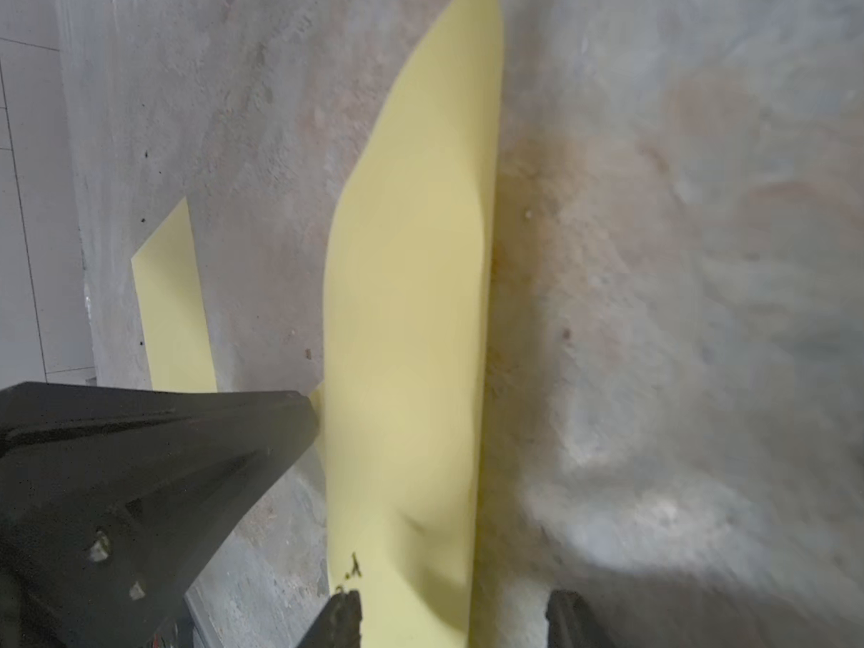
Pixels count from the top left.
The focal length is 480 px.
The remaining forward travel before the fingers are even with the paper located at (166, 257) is 20.9 cm.
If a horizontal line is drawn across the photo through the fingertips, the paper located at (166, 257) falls above it.
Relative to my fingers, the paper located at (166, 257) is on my left.
